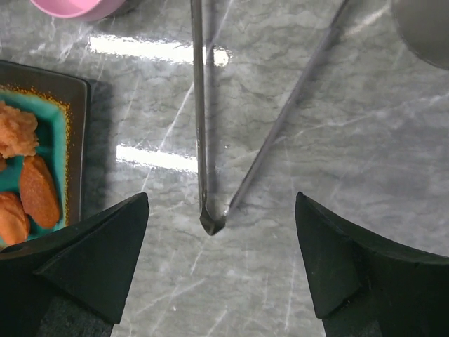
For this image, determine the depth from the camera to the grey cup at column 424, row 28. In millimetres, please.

Roughly 181 millimetres from the viewpoint.

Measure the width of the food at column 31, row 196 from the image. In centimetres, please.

3.3 centimetres or so.

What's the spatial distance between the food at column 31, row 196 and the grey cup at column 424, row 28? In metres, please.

Looks like 0.335 metres.

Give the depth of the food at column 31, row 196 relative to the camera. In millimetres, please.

That's 245 millimetres.

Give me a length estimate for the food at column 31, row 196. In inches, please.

I'd put the food at column 31, row 196 at 2.7 inches.

